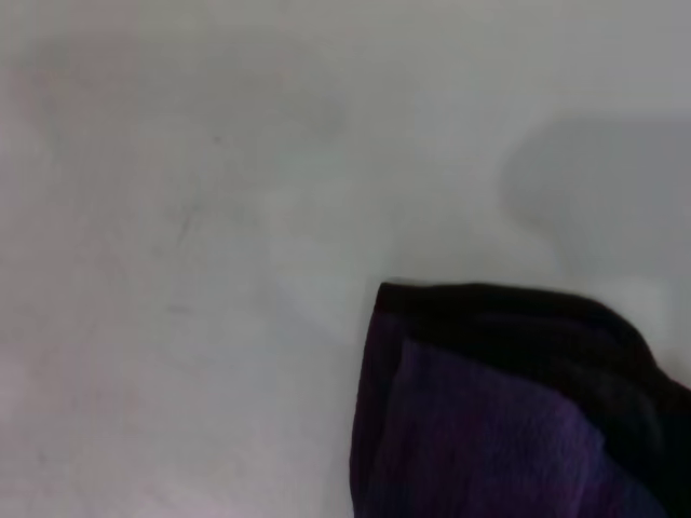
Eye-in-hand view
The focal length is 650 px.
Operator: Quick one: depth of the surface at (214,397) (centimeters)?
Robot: 21.3cm
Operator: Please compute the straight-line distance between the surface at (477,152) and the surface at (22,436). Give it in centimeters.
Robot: 17.4cm
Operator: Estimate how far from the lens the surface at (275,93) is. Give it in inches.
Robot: 8.4in
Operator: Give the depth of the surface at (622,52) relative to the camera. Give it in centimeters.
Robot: 21.1cm
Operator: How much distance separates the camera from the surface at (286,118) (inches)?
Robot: 8.4in
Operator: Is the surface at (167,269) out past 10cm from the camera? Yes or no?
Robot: yes
